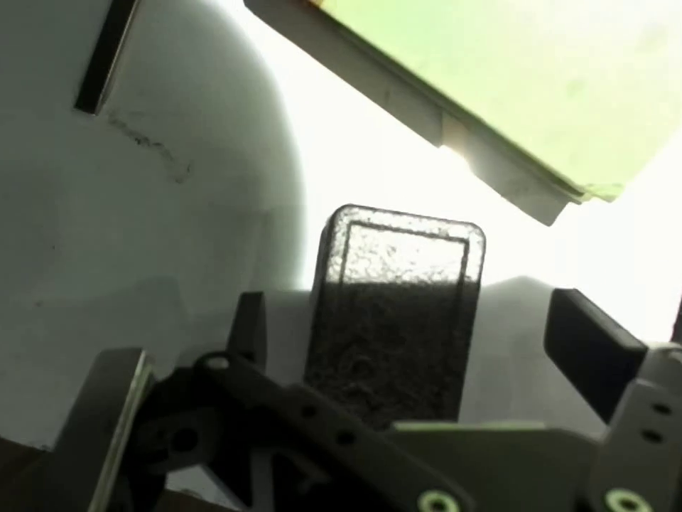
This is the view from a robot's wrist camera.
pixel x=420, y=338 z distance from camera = 185 mm.
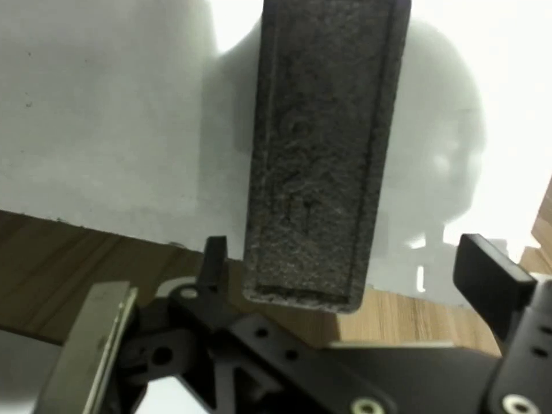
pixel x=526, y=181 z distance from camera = 172 mm.
